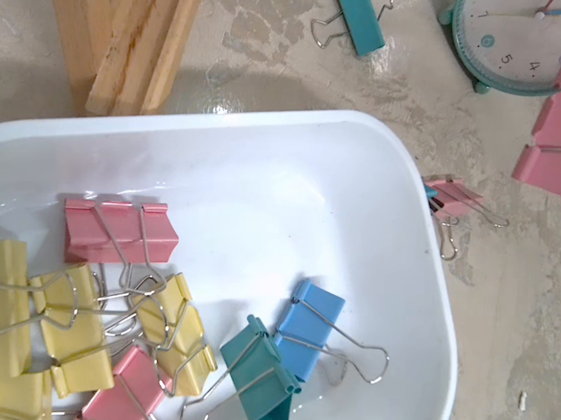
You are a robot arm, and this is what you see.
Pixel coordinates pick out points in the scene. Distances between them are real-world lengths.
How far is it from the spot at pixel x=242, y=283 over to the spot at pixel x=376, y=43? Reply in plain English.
Looks like 7.5 inches.
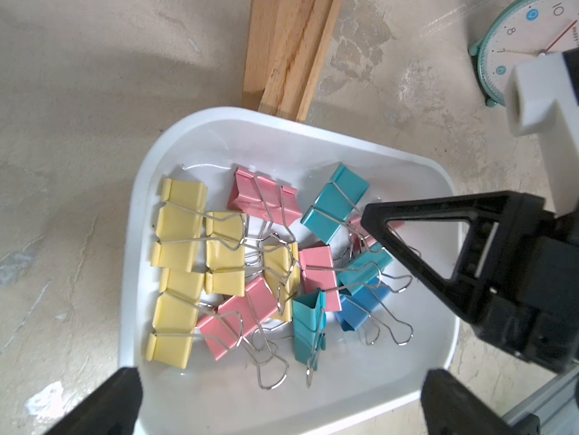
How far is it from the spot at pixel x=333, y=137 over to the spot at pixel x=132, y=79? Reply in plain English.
Looks like 4.9 inches.
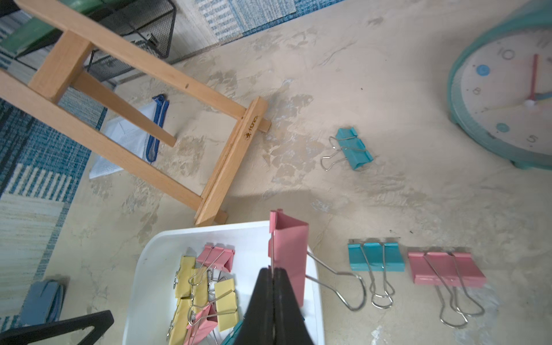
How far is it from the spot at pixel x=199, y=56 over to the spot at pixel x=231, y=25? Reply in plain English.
Looks like 4.2 inches.
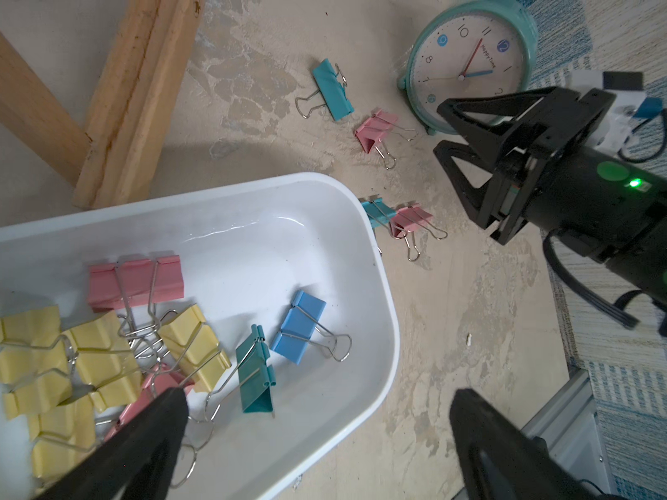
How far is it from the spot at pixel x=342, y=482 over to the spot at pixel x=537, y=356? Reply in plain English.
Looks like 14.7 inches.
